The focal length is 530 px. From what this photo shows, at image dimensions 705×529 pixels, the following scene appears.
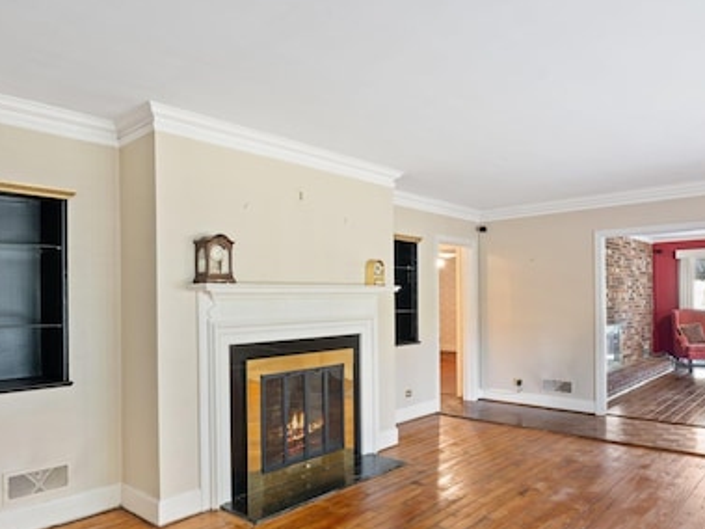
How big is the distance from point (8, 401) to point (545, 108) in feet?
12.4

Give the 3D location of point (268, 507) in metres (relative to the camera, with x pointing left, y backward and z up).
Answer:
(0.57, -3.42, -1.62)

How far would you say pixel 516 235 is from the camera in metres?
7.19

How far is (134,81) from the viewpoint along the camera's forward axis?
291 cm

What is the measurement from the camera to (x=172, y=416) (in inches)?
129

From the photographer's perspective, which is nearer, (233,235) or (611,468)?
(233,235)

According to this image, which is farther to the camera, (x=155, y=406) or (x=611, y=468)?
(x=611, y=468)

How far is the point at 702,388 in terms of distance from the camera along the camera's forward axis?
8.27 metres

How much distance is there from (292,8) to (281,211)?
6.45 feet

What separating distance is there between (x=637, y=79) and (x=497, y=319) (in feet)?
14.9

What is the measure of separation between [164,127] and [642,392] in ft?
24.9

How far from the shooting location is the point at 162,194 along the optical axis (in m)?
3.32

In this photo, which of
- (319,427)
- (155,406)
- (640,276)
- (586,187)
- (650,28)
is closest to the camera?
(650,28)

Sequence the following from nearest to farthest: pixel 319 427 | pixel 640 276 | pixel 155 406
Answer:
pixel 155 406, pixel 319 427, pixel 640 276

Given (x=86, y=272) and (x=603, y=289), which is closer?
(x=86, y=272)

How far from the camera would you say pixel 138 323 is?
3.38 meters

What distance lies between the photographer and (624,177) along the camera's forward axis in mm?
5612

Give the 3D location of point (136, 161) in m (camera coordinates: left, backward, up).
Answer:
(1.44, -3.46, 0.68)

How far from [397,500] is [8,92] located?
3551mm

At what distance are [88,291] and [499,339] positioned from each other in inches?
214

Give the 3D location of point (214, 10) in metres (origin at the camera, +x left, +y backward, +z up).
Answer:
(0.58, -2.24, 1.05)

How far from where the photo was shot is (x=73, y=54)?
8.46ft

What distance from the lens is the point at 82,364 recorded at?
3313 mm
